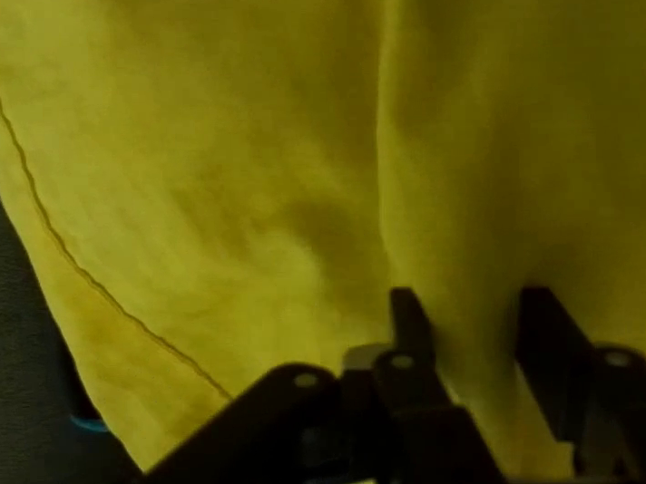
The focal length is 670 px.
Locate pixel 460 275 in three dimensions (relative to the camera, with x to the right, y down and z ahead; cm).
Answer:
(3.3, 0.8, 15.8)

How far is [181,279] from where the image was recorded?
0.687 ft

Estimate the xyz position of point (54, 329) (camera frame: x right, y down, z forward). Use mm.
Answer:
(-156, 51, 396)

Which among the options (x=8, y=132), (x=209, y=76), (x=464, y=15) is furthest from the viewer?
(x=8, y=132)

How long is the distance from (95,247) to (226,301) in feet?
0.148

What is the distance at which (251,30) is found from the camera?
177 millimetres

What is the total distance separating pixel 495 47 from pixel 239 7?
0.067m

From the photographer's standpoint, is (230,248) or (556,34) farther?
(230,248)

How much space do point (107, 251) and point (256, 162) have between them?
62mm

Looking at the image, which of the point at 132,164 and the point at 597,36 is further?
the point at 132,164

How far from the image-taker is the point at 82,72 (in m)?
0.194

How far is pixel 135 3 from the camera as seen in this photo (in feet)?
0.592

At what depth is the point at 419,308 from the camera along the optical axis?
6.09 inches

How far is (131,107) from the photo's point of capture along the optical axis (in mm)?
192

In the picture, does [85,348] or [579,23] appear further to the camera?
[85,348]

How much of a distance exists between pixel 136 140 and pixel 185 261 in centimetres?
3.8

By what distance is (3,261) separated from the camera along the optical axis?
1.272ft

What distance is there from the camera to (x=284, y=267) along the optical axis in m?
0.192

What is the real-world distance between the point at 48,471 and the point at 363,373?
0.360 m

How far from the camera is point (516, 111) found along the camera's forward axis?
0.162 meters

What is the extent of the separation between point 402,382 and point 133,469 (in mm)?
396

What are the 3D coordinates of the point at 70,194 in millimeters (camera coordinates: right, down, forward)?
(-78, -15, 211)

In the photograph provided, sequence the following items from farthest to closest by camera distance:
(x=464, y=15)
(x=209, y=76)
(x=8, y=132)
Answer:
(x=8, y=132) → (x=209, y=76) → (x=464, y=15)
